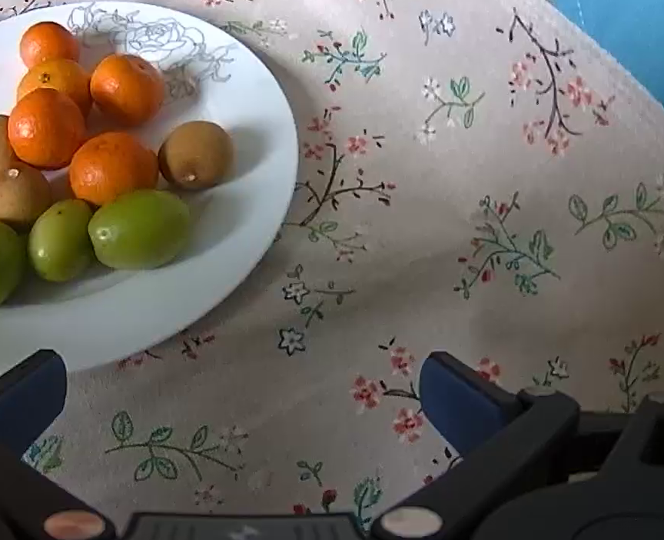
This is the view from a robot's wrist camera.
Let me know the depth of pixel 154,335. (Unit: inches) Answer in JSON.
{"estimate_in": 7.1}

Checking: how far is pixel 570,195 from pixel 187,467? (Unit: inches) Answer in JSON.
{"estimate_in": 6.4}

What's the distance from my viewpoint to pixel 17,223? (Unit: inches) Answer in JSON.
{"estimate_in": 7.2}

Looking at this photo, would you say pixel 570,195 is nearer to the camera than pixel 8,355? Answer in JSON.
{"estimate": false}

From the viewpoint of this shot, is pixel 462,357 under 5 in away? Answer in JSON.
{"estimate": false}

